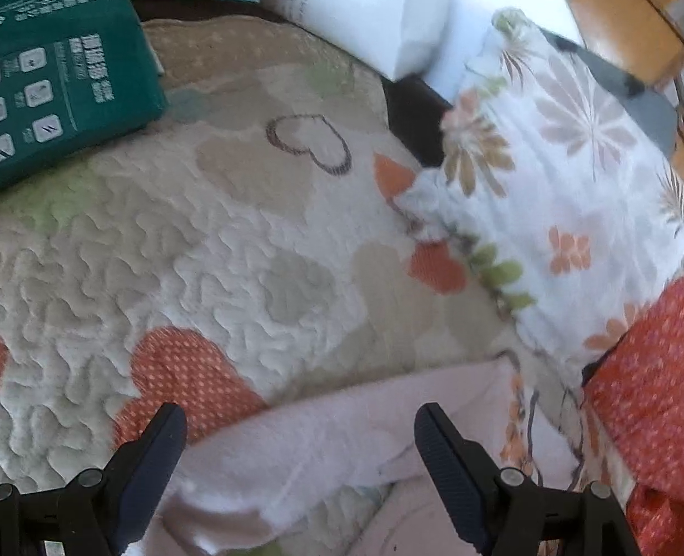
floral pillow pixel: column 556, row 164
point column 487, row 237 distance from viewpoint: 422 mm
the quilt at column 139, row 275 camera depth: 191 mm
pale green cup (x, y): Not in frame
